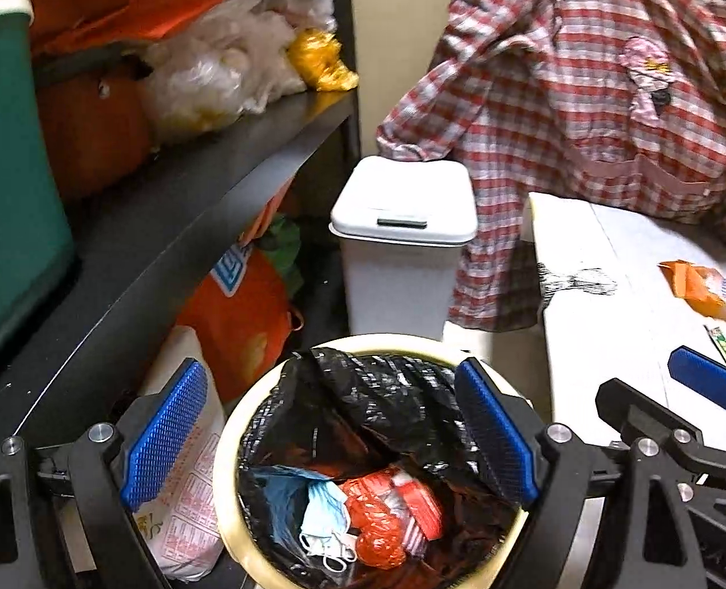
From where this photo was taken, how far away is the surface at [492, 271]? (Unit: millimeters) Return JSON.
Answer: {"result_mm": 666}
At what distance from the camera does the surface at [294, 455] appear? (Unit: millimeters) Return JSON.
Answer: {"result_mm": 318}
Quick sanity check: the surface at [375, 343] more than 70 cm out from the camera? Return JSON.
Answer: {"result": false}
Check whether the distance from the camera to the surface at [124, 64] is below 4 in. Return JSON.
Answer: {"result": false}
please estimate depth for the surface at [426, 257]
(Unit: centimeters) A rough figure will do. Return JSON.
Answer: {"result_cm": 46}
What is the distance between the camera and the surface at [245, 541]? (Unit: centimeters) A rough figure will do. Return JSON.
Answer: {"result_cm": 21}
